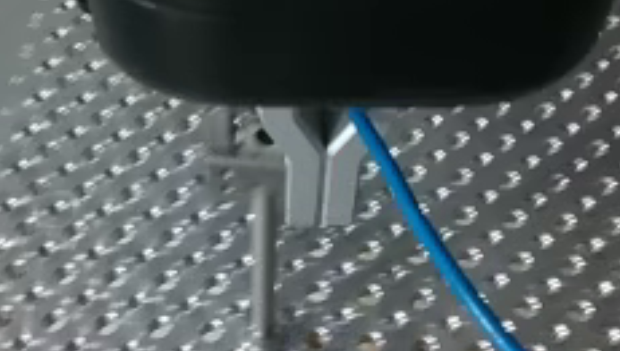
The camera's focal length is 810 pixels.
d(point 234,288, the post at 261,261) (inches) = 2.7
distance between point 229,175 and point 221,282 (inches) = 1.9
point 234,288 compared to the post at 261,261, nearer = post at 261,261
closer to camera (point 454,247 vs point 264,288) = point 264,288
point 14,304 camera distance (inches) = 12.2
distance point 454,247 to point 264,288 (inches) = 3.8
